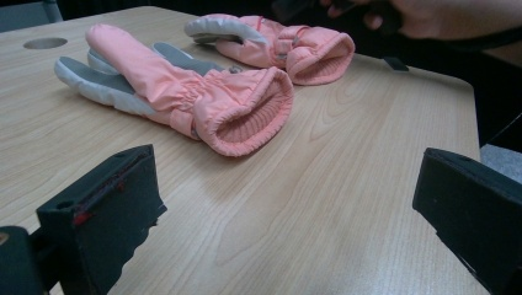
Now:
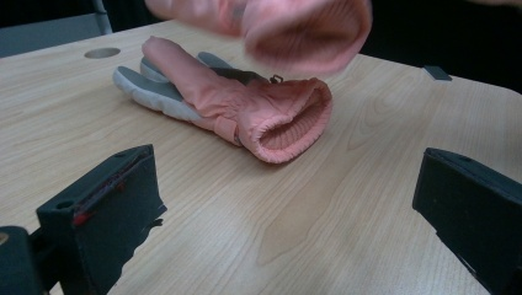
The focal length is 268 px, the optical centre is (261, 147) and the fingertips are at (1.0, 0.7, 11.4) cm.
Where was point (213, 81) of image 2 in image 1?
[167, 72]
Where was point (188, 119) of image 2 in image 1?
[142, 114]
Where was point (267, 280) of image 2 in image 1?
[227, 280]
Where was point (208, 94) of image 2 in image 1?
[162, 85]
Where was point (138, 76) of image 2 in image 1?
[85, 68]
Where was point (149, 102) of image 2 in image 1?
[98, 96]
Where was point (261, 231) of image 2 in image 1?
[220, 228]
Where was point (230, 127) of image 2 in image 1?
[187, 120]
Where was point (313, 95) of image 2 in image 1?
[273, 85]
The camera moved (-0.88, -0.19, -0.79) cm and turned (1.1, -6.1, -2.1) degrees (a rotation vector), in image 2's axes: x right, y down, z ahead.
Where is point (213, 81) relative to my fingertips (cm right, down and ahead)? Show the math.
In image 1: (167, 72)
Lens distortion: small
With the camera's turn undone = (167, 72) rotated by (-1.1, 6.1, 2.1) degrees = (201, 77)
Disparity in x = 201 − 213 = -12 px
Pixels from centre = 201 − 261 = -60 px
Depth = (focal length × move right − pixels from centre × move ahead) / disparity = (268 × (-0.88) − (-60) × (-0.79)) / (-12) = (-235.84 − 47.4) / (-12) = -283.24 / (-12) = 23.6 cm
Right of the camera = (x − centre x) × depth / focal length = (213 − 261) × 23.6 / 268 = -4.2 cm
Down from the camera = (y − centre y) × depth / focal length = (81 − 147) × 23.6 / 268 = -5.8 cm
Offset = (right, down, depth) − fingertips = (-4.2, -5.8, 23.6) − (1.0, 0.7, 11.4) = (-5.2, -6.5, 12.2) cm
Between the fingers? no
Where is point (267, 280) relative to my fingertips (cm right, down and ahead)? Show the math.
In image 1: (227, 280)
Lens distortion: small, but the parallax is too slight for a reliable depth
Depth by eye ≈ 13.9 cm
Right of the camera = (x − centre x) × depth / focal length = (267 − 261) × 13.9 / 268 = 0.3 cm
Down from the camera = (y − centre y) × depth / focal length = (280 − 147) × 13.9 / 268 = 6.9 cm
Offset = (right, down, depth) − fingertips = (0.3, 6.9, 13.9) − (1.0, 0.7, 11.4) = (-0.7, 6.2, 2.5) cm
Between the fingers? no
